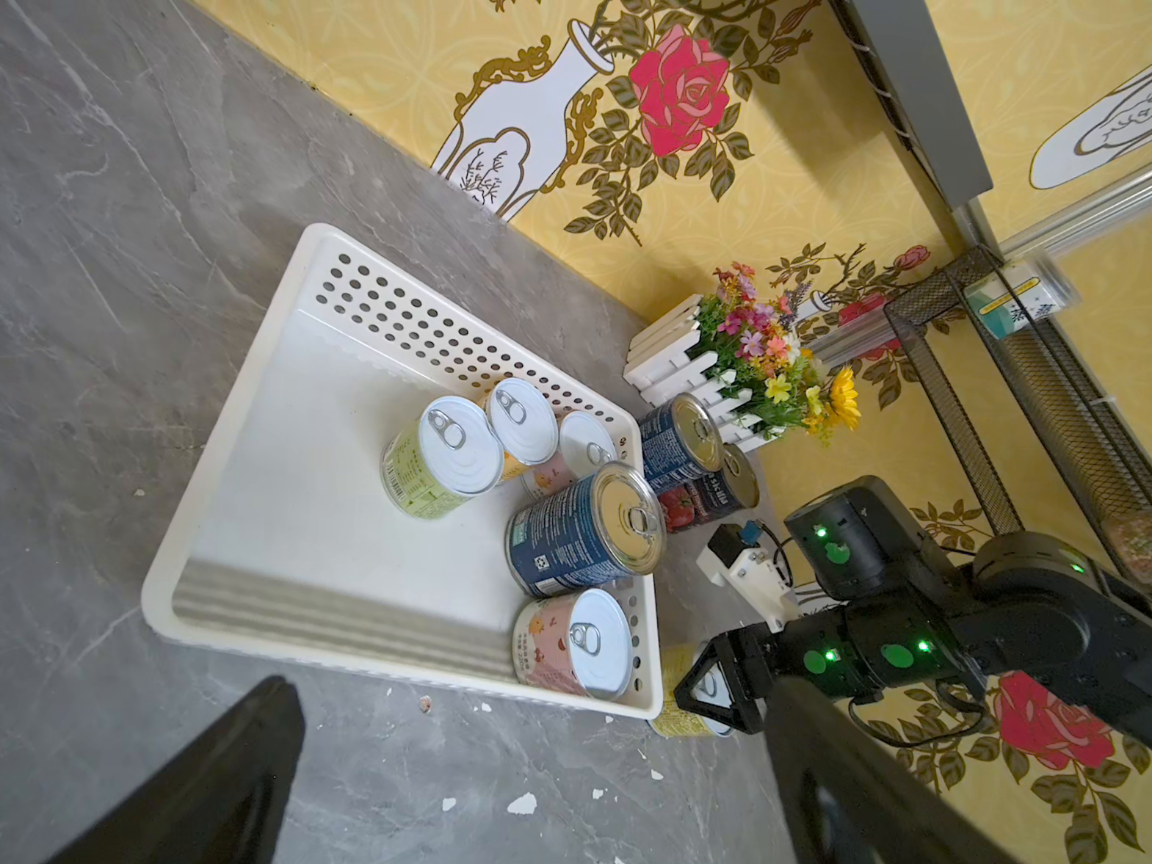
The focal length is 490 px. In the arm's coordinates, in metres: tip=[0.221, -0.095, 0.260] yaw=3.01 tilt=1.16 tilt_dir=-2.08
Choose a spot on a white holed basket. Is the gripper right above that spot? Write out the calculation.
White holed basket: at (294, 570)
Going straight down, the gripper lands at: (219, 736)
Error right in the image ~ 0.018 m
Error up in the image ~ 0.087 m
Image right, in the arm's axes = (cos(yaw), sin(yaw)) = (cos(3.01), sin(3.01)) = (-0.991, 0.131)
Image up, in the arm's axes = (-sin(yaw), cos(yaw)) = (-0.131, -0.991)
Move = error right * image right + error up * image up = 0.018 * (-0.991, 0.131) + 0.087 * (-0.131, -0.991) = (-0.029, -0.084) m
Target = tip + move = (0.221, -0.095) + (-0.029, -0.084) = (0.192, -0.179) m
Length of the move = sqrt((-0.029)**2 + (-0.084)**2) = 0.089 m
Lined up (within 0.02 m)? 0.089 >= 0.02, so no
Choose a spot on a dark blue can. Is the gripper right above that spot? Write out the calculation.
Dark blue can: at (680, 442)
Going straight down, the gripper lands at: (219, 736)
Error right in the image ~ 0.326 m
Error up in the image ~ 0.240 m
Image right, in the arm's axes = (cos(yaw), sin(yaw)) = (cos(3.01), sin(3.01)) = (-0.991, 0.131)
Image up, in the arm's axes = (-sin(yaw), cos(yaw)) = (-0.131, -0.991)
Move = error right * image right + error up * image up = 0.326 * (-0.991, 0.131) + 0.240 * (-0.131, -0.991) = (-0.355, -0.195) m
Target = tip + move = (0.221, -0.095) + (-0.355, -0.195) = (-0.134, -0.290) m
Length of the move = sqrt((-0.355)**2 + (-0.195)**2) = 0.405 m
Lined up (within 0.02 m)? 0.405 >= 0.02, so no
